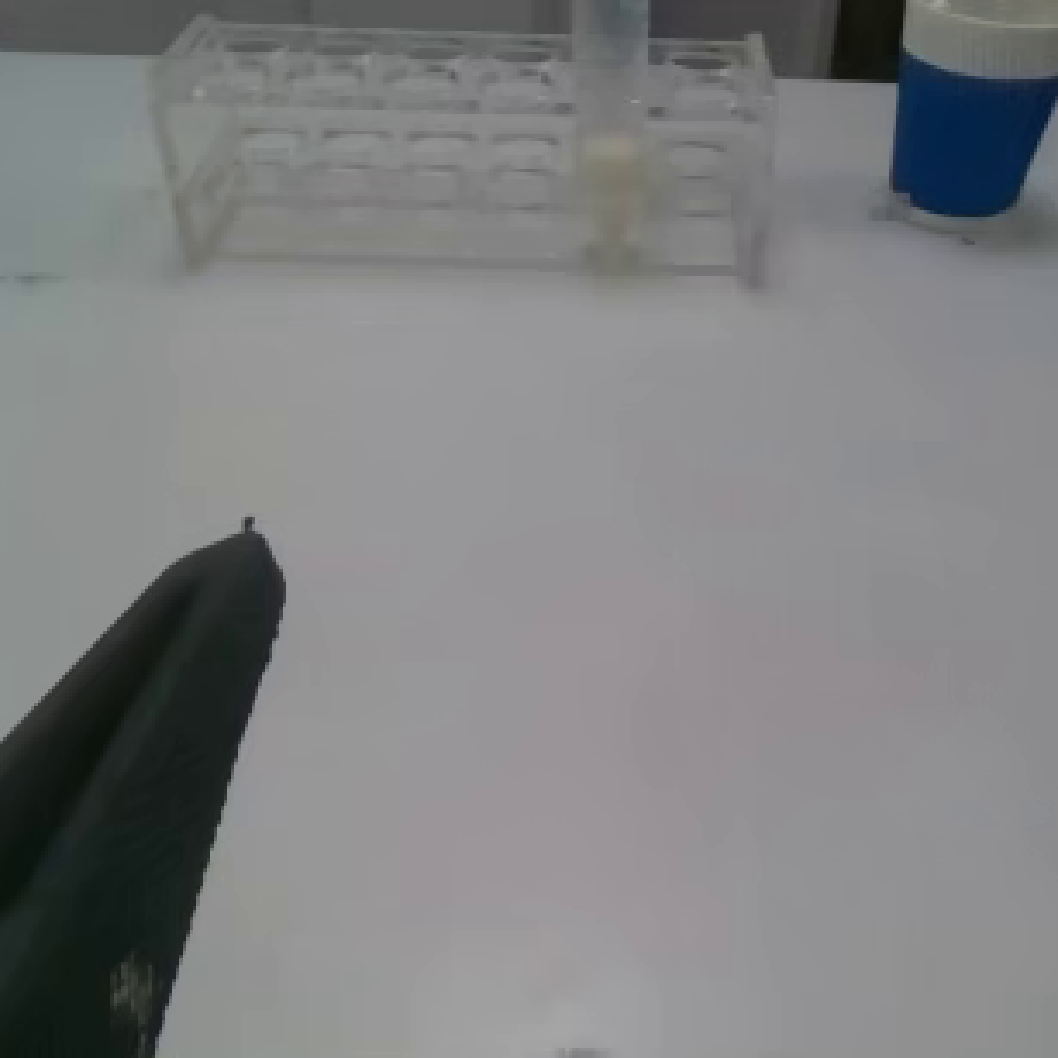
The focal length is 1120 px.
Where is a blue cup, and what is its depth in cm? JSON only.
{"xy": [990, 49], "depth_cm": 44.6}
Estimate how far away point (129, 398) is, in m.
0.39
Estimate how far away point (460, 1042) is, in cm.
23.0
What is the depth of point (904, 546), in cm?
34.8
